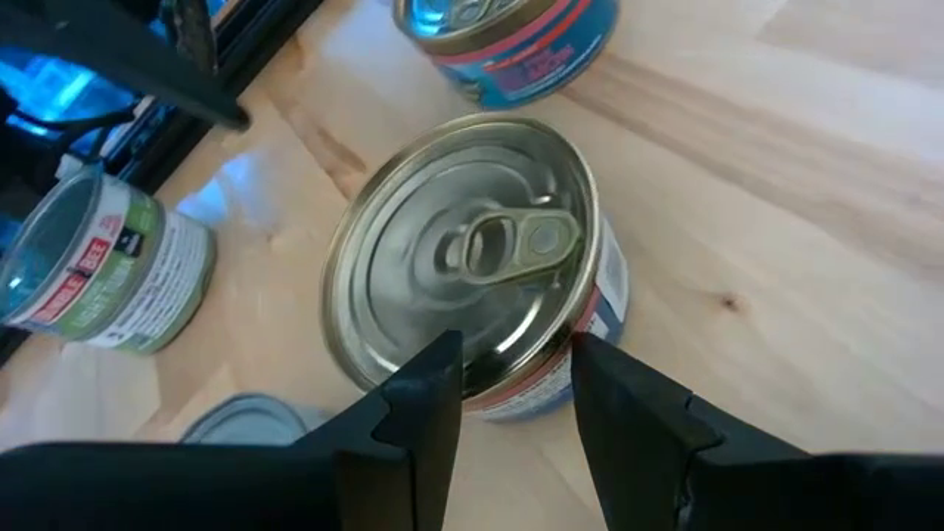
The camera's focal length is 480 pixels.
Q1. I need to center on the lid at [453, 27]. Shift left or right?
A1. Left

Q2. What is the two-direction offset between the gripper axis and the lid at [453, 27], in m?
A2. Left 0.018 m / up 0.078 m

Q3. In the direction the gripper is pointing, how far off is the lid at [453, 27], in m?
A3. 0.087 m

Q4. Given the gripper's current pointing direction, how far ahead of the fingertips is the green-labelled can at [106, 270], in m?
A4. 0.110 m

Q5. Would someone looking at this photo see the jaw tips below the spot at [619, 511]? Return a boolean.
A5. False

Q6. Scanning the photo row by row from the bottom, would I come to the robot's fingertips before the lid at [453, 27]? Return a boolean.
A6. True

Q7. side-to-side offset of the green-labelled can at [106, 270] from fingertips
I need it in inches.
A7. Left 7.2 in

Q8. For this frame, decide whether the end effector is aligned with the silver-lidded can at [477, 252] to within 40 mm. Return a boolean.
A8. True

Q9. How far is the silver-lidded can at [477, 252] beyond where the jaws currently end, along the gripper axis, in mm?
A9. 16 mm

